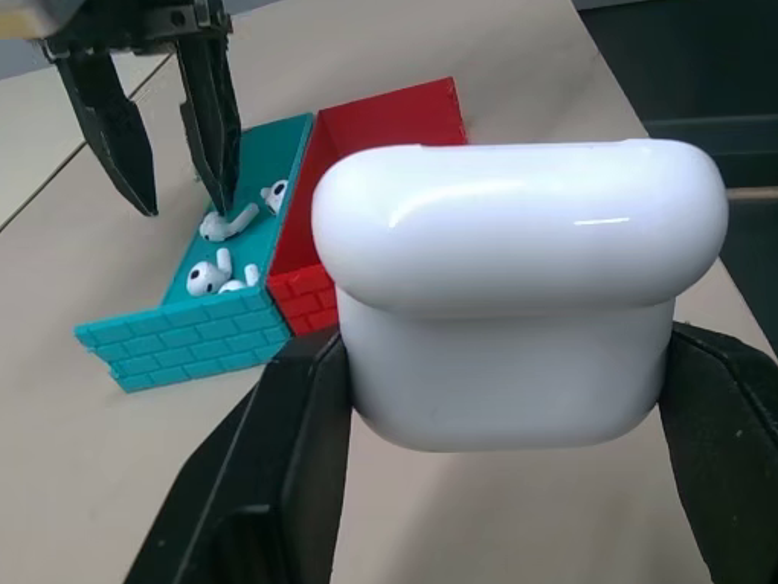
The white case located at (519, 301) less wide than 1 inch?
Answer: No
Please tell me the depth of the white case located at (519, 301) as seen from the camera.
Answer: It's about 73 millimeters away.
